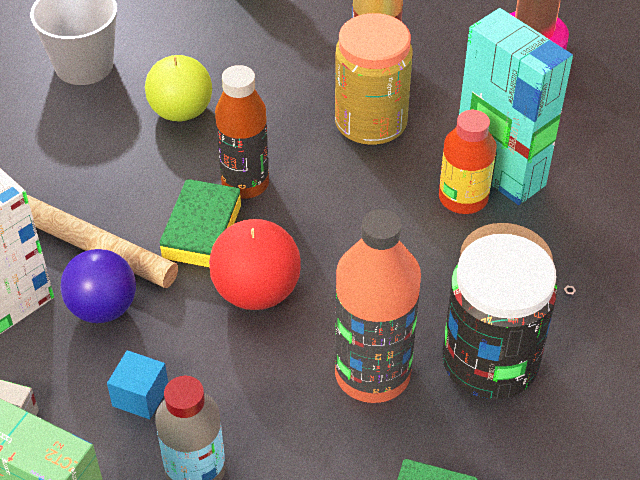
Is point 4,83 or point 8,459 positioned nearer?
point 8,459

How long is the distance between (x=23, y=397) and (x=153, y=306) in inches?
6.24

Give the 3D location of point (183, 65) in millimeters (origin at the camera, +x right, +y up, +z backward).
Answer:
(-139, 178, -1245)

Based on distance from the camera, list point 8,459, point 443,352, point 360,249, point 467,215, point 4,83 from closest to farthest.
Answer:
point 8,459 → point 360,249 → point 443,352 → point 467,215 → point 4,83

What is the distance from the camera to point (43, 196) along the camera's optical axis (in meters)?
1.214

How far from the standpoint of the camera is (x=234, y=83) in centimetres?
111.5

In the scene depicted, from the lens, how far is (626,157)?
4.099ft

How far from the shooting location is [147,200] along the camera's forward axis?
3.972 ft

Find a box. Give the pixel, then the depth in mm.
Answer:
(516, 98), 1120 mm

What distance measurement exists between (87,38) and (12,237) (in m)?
0.300

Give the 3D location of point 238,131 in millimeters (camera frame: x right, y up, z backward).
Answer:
(-76, 101, -1142)

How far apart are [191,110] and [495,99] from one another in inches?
12.38

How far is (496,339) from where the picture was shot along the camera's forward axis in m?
0.988

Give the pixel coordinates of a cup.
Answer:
(82, 51)

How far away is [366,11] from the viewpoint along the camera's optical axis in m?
1.257

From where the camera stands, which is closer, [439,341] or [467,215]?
[439,341]

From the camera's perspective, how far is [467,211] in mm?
1197

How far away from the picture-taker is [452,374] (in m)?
1.060

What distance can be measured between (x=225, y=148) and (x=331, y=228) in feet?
0.421
